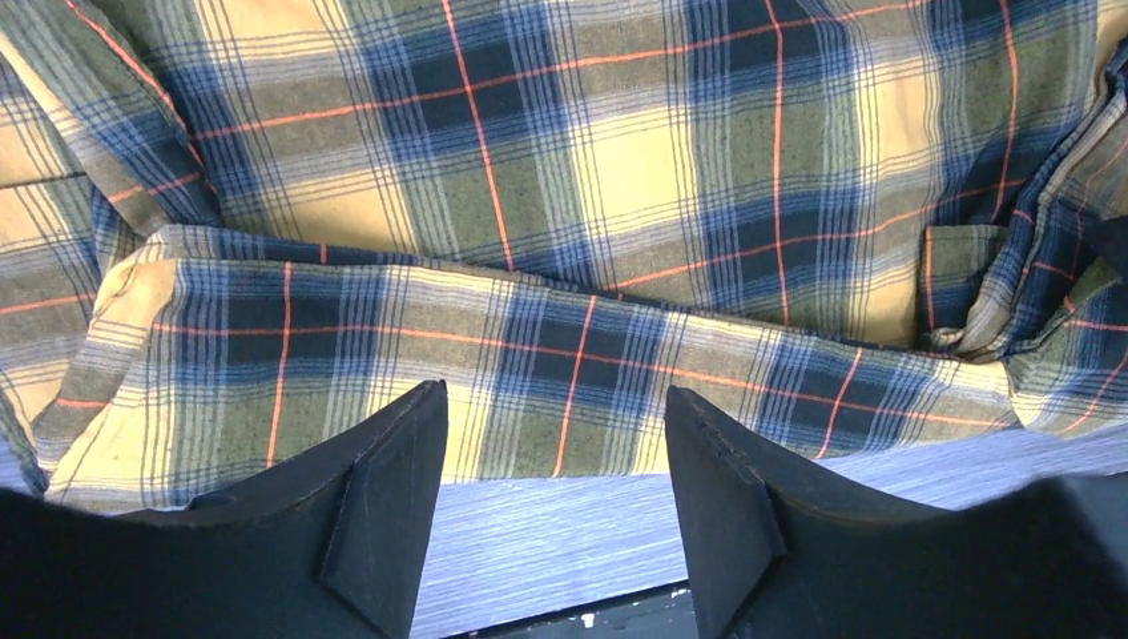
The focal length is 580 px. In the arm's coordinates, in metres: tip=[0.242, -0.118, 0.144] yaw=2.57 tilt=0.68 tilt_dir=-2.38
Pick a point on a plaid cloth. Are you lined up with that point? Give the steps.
Plaid cloth: pixel (562, 205)
Spot straight below the gripper: (507, 304)
Error right in the image ~ 0.026 m
Error up in the image ~ 0.045 m
Image right, in the arm's axes = (cos(yaw), sin(yaw)) = (cos(2.57), sin(2.57)) = (-0.841, 0.541)
Image up, in the arm's axes = (-sin(yaw), cos(yaw)) = (-0.541, -0.841)
Move = error right * image right + error up * image up = 0.026 * (-0.841, 0.541) + 0.045 * (-0.541, -0.841) = (-0.046, -0.024) m
Target = tip + move = (0.242, -0.118) + (-0.046, -0.024) = (0.196, -0.142) m
Distance to move = sqrt((-0.046)**2 + (-0.024)**2) = 0.052 m
Lined up (within 0.02 m)? 0.052 >= 0.02, so no
